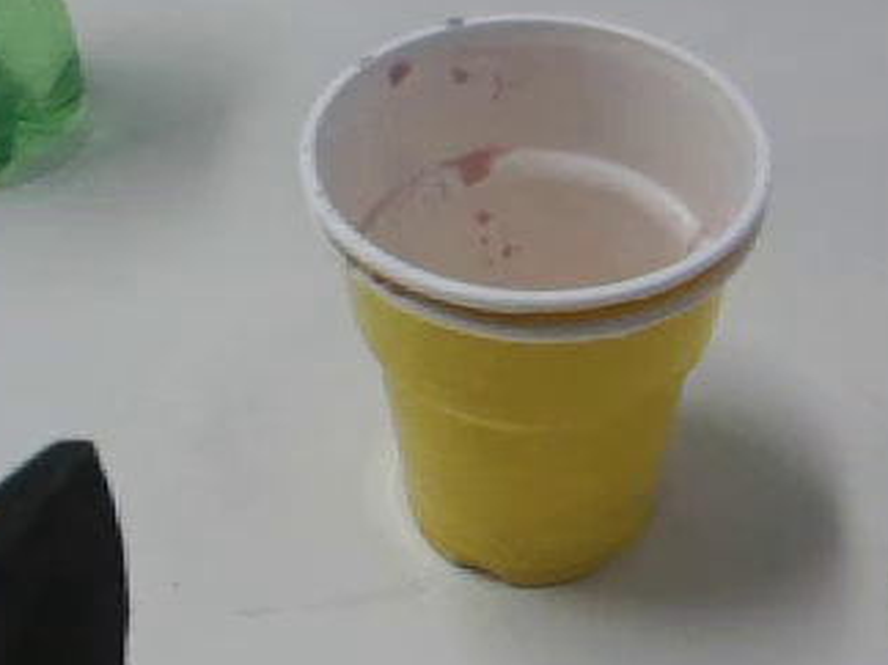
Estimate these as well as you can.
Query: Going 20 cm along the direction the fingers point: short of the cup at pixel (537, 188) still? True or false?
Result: False.
